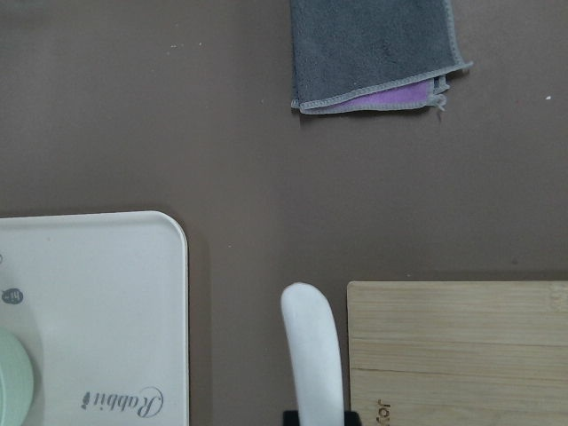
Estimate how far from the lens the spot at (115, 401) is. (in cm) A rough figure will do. 38 centimeters.
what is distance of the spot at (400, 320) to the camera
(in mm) 303 millimeters.
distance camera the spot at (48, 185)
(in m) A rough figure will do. 0.42 meters.
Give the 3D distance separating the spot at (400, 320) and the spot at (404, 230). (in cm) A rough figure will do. 7 centimeters.
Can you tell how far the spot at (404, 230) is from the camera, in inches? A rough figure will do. 13 inches.
